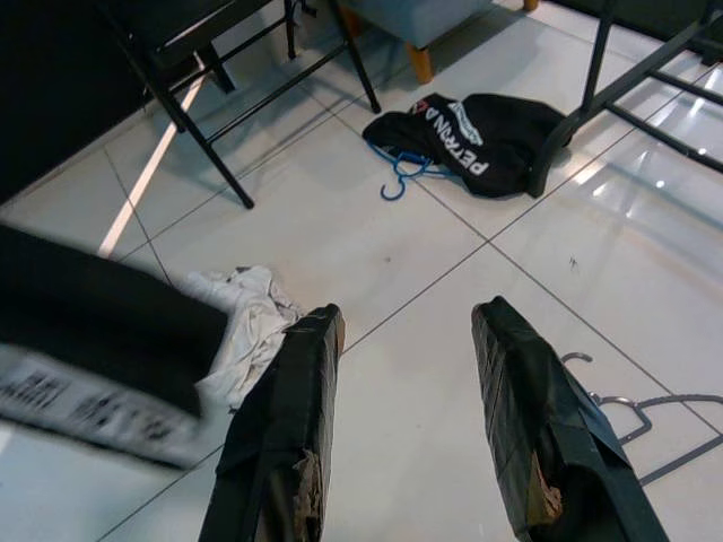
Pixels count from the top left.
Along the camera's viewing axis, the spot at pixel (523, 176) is 886 mm out.
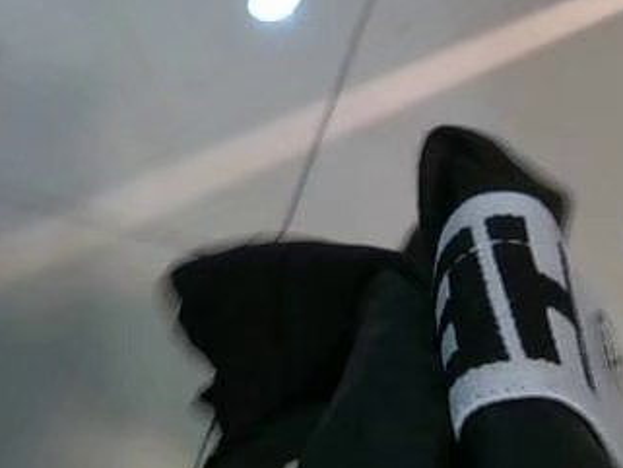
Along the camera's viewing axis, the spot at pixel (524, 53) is 951 mm out.
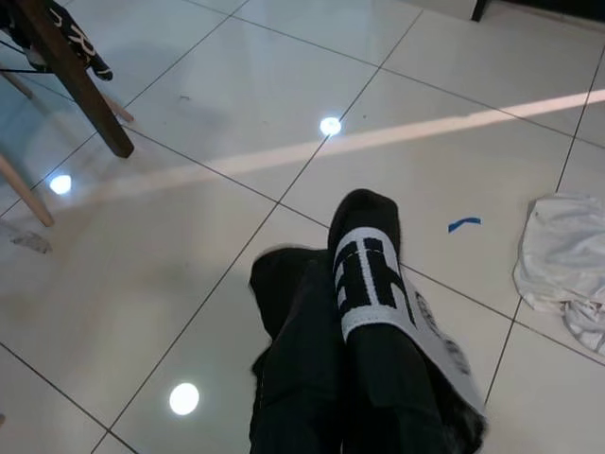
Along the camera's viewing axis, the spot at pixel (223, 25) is 1252 mm out.
